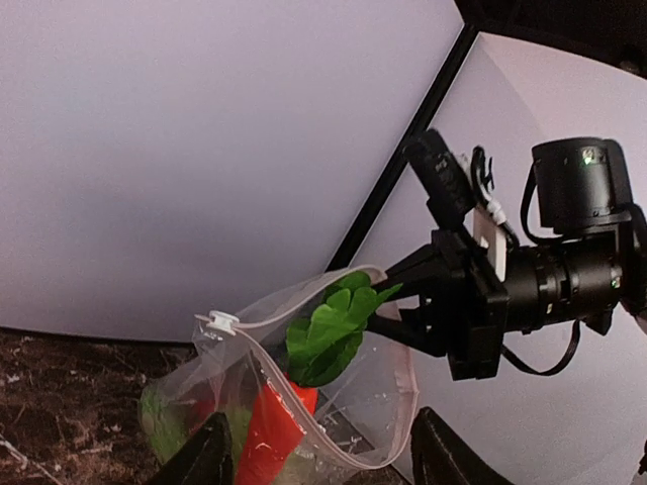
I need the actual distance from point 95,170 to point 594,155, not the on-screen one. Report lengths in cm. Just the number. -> 53.6
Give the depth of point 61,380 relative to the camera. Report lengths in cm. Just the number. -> 36.9
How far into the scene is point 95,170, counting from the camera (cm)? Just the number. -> 40.1
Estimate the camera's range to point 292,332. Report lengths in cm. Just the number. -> 20.4
